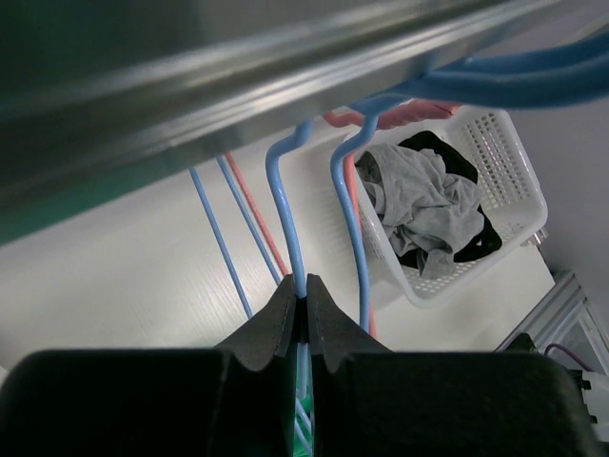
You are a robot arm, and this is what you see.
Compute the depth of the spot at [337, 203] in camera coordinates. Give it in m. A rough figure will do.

0.60m.

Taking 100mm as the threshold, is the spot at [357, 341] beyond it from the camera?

No.

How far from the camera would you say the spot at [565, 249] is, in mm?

783mm.

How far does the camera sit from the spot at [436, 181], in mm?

545mm.

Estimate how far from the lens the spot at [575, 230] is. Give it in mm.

742mm.

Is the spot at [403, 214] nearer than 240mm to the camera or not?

No.

